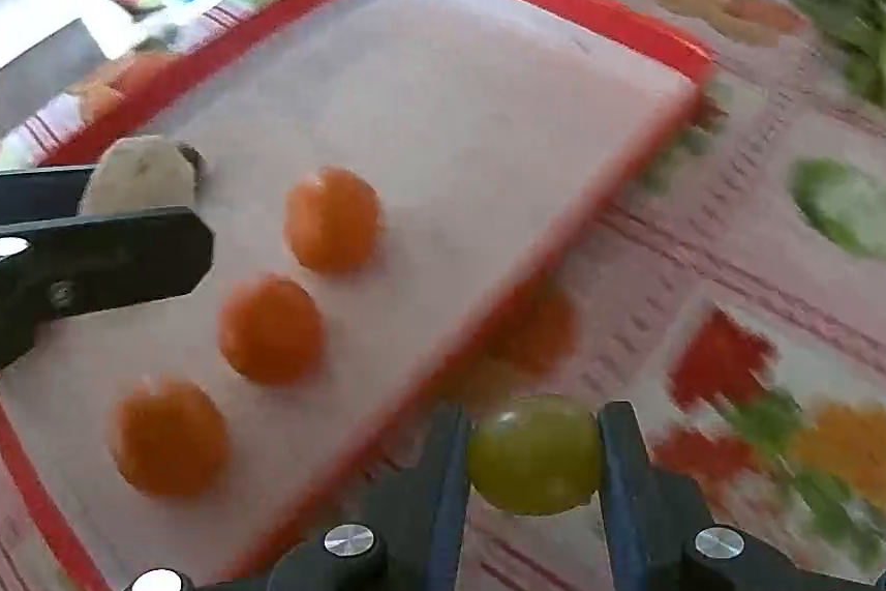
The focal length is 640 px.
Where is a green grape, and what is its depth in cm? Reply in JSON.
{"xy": [533, 453], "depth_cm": 10.7}
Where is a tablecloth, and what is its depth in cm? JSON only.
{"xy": [842, 314], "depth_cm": 20.4}
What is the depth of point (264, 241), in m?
0.223
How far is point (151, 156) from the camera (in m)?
0.120
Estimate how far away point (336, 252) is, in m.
0.198
